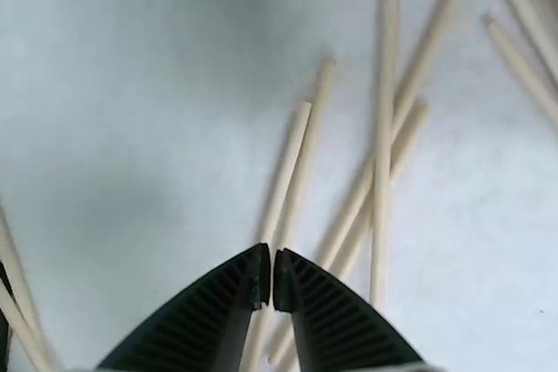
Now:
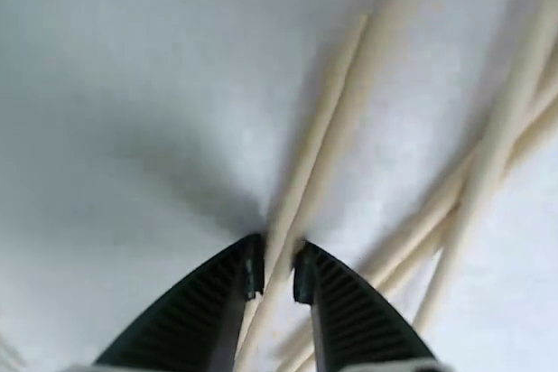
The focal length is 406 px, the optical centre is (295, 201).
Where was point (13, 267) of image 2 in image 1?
[75, 291]
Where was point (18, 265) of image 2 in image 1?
[79, 289]
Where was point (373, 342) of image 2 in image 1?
on the gripper
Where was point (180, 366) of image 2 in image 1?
on the gripper
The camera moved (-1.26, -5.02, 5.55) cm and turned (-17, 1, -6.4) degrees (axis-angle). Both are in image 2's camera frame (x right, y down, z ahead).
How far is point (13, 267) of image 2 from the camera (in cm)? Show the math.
Same point in image 1: (75, 291)
Lens distortion: small
Corrected for the turn = (75, 291) rotated by (17, -1, 6.4) degrees = (67, 144)
Shift in y = 144 − 267 = -123 px
Pixels from centre = 144 − 201 = -57 px
Depth = (focal length × move down − pixels from centre × move ahead) ÷ shift = (406 × (-5.02) − (-57) × 5.55) ÷ (-123) = (-2038.12 − (-316.35)) ÷ (-123) = -1721.77 ÷ (-123) = 14.0 cm
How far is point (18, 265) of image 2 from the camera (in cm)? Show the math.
Same point in image 1: (79, 289)
Lens distortion: small
Corrected for the turn = (79, 289) rotated by (17, -1, 6.4) degrees = (70, 143)
Shift in y = 143 − 265 = -122 px
Pixels from centre = 143 − 201 = -58 px
Depth = (focal length × move down − pixels from centre × move ahead) ÷ shift = (406 × (-5.02) − (-58) × 5.55) ÷ (-122) = (-2038.12 − (-321.9)) ÷ (-122) = -1716.22 ÷ (-122) = 14.1 cm
